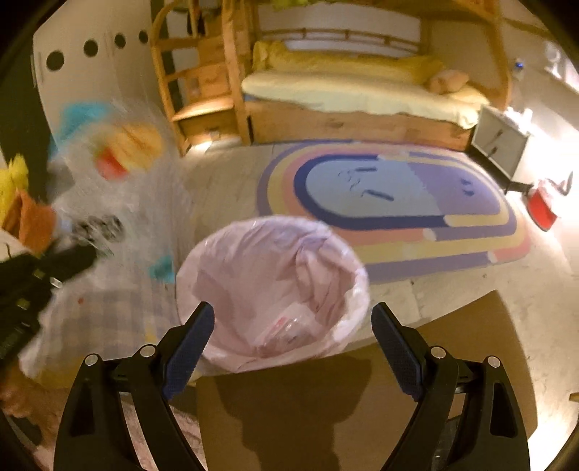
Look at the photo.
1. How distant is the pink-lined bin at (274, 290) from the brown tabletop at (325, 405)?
0.32 m
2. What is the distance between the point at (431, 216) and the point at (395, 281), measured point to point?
Somewhere around 0.37 m.
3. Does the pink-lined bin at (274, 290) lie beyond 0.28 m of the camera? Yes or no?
Yes.
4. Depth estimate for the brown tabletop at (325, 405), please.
I'd estimate 0.19 m.
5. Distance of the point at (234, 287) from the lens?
Its depth is about 0.43 m.
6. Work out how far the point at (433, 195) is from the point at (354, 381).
Close to 0.94 m.
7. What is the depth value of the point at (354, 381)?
Maybe 0.20 m.
